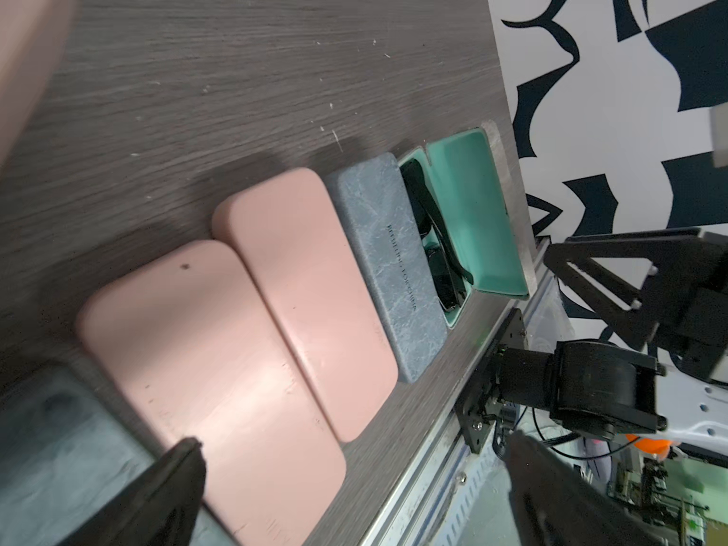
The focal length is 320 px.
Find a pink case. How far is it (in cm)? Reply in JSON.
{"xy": [178, 330], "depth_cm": 13.8}
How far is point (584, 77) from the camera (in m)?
0.481
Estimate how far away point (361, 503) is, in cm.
25.3
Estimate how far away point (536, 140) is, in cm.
55.4
